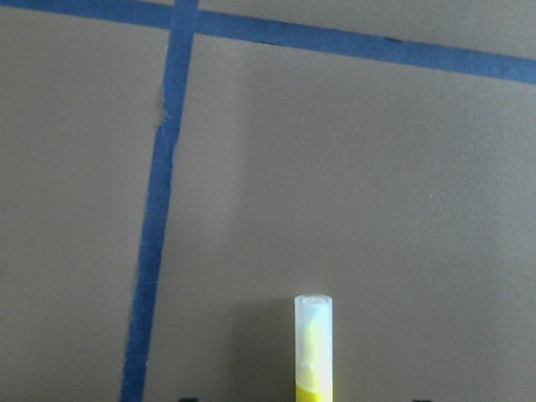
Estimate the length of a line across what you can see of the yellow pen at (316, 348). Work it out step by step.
Real size ≈ 1.6 cm
Edge pixels: (296, 348), (332, 348)
Apparent size = 332 - 296 = 36 px
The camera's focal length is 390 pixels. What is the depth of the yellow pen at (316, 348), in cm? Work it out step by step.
Depth = focal length · real size / apparent size = 390 · 1.6 / 36 = 17.3 cm
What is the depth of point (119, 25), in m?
0.17
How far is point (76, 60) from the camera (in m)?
0.17
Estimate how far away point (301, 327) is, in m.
0.17
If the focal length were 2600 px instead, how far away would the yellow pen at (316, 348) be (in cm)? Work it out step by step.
Depth = focal length · real size / apparent size = 2600 · 1.6 / 36 = 115.6 cm
